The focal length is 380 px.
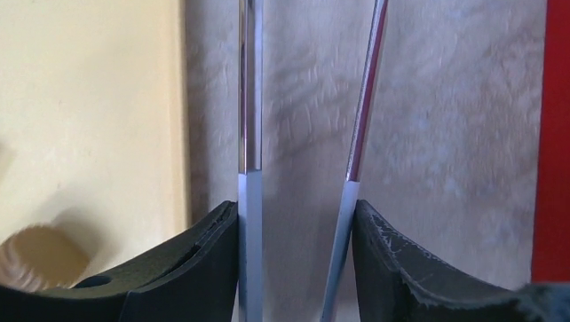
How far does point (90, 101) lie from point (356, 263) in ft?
0.399

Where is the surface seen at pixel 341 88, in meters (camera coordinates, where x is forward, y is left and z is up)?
(0.155, -0.023, 0.030)

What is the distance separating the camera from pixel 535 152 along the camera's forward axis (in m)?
0.152

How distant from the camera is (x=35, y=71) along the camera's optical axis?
0.524 feet

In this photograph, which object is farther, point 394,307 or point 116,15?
point 116,15

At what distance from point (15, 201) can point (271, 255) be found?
0.105 meters

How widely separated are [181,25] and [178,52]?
1.1cm

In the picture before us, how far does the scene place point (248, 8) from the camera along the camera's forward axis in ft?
0.512

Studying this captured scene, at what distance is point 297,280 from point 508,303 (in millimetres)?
129

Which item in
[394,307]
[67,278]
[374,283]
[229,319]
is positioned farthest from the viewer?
[67,278]

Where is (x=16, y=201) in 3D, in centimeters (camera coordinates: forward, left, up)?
(16.2, 10.7, -1.6)

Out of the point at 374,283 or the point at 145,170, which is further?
the point at 145,170

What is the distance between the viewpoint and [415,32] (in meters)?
0.153

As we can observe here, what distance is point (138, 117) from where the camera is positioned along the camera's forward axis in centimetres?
15.8

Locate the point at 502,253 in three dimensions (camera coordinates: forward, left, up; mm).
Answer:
(154, -92, -39)

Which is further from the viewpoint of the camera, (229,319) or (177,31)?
(177,31)

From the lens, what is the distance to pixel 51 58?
0.522 ft

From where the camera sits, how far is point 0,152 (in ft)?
0.531

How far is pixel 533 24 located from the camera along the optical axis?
0.491ft

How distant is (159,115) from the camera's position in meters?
0.157

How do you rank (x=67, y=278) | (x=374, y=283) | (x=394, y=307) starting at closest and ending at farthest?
1. (x=394, y=307)
2. (x=374, y=283)
3. (x=67, y=278)

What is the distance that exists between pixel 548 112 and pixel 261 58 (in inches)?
4.72

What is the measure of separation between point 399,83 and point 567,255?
0.295 ft
